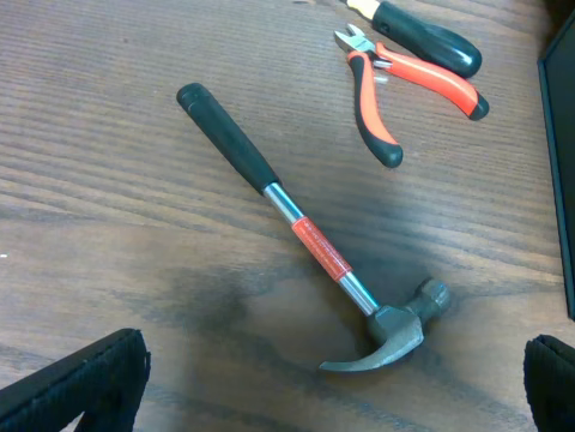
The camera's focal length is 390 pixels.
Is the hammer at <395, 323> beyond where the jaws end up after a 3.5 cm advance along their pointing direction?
Yes.

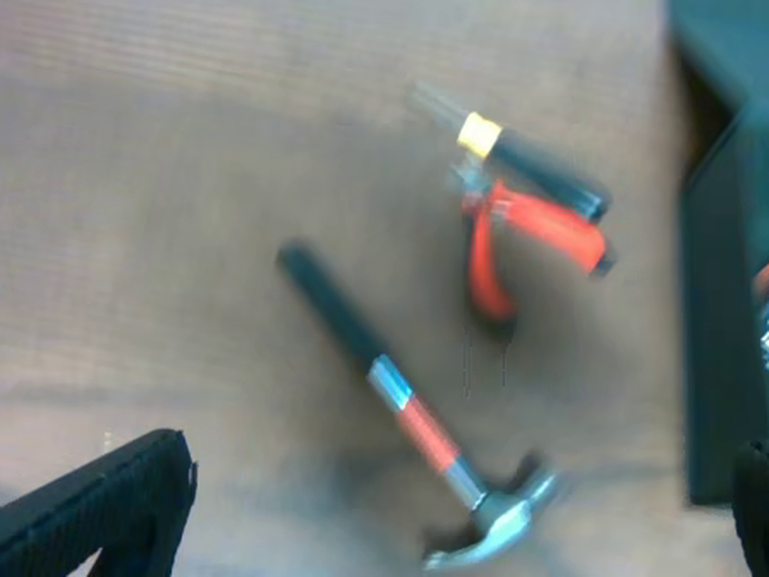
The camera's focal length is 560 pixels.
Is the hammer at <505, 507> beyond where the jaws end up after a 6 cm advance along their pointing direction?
Yes.

